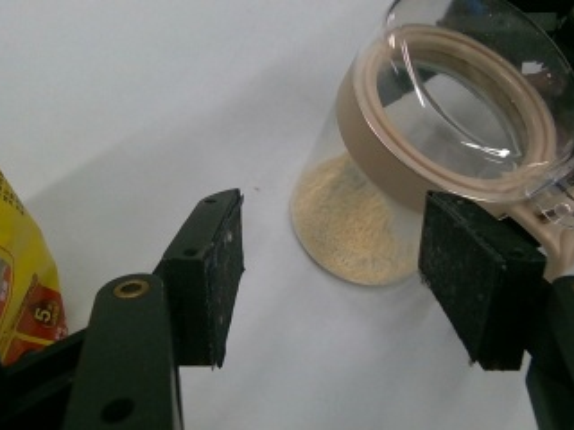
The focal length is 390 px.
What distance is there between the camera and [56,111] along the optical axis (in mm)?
203

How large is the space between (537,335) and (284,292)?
127 millimetres

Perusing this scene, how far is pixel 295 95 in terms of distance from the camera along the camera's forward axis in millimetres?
245

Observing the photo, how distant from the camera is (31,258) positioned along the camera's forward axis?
0.418ft

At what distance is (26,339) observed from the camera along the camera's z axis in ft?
0.425

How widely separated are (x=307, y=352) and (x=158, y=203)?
0.101 m

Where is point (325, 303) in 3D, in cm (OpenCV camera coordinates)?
(1.9, 4.3, 18.9)

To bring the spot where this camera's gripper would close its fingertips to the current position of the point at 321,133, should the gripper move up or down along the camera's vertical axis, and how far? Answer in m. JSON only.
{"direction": "up", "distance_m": 0.052}

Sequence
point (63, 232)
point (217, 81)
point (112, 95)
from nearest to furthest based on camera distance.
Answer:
point (63, 232) < point (112, 95) < point (217, 81)

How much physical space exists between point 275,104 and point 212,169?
6.2 cm

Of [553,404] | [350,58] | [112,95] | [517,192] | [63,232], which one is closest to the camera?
[553,404]

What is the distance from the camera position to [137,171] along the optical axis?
0.198 m

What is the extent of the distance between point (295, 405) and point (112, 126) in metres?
0.165

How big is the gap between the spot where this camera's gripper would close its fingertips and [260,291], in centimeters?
8.4

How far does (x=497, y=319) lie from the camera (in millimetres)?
72

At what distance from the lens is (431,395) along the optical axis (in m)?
0.181

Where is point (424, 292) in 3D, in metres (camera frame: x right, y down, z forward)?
(0.072, 0.041, 0.204)

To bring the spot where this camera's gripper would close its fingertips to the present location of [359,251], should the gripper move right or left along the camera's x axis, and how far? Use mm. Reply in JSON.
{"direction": "right", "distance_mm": 25}

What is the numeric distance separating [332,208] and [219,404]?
107 millimetres

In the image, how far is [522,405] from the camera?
0.188 m

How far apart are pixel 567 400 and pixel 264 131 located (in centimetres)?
19.4

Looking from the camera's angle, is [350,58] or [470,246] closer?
[470,246]

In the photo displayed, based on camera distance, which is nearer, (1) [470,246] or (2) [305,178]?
(1) [470,246]

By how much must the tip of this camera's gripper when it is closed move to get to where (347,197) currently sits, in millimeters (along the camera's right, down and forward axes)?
(21, -11, 99)

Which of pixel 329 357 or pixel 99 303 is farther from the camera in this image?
pixel 329 357

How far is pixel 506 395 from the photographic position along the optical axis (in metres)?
0.189

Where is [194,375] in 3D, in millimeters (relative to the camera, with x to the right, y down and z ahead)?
(-38, 67, 162)
